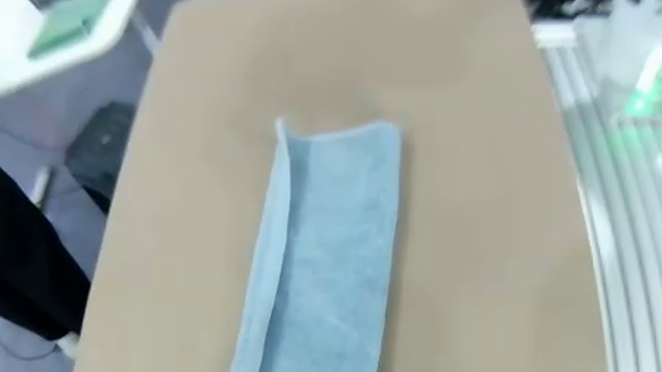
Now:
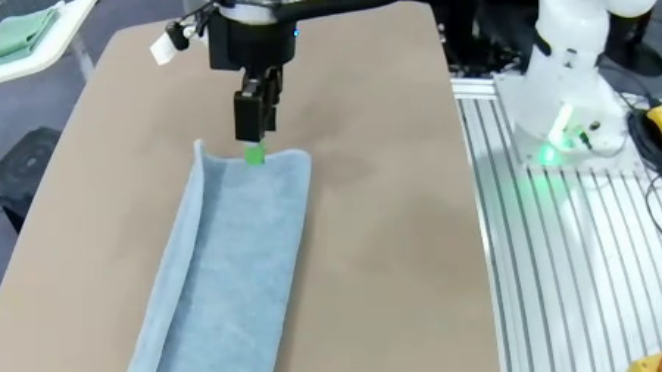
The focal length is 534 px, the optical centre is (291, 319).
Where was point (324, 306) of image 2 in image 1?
[425, 293]
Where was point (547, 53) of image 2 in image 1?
[636, 2]
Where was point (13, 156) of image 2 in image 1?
[87, 134]
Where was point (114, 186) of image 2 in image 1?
[194, 173]
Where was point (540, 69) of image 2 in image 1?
[625, 16]
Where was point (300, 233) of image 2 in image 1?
[395, 214]
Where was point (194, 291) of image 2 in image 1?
[291, 283]
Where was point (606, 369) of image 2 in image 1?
out of view
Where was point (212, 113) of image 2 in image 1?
[288, 87]
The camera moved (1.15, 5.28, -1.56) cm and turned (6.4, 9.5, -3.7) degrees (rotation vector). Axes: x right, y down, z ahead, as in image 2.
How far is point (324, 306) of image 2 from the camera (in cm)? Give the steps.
Same point in image 1: (425, 293)
Lens distortion: small
With the camera's turn undone = (425, 293) rotated by (-6.4, -9.5, 3.7) degrees = (333, 358)
Parallax in y = 358 - 306 = 52 px
Pixels from centre = 358 - 319 = 39 px
Depth = (focal length × move down - pixels from centre × move ahead) / parallax = (534 × 5.28 - 39 × (-1.56)) / 52 = (2819.52 - (-60.84)) / 52 = 2880.36 / 52 = 55.4 cm
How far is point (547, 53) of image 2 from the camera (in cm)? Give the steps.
Same point in image 1: (636, 2)
Lens distortion: too large to triangulate
Estimated depth ≈ 67.0 cm
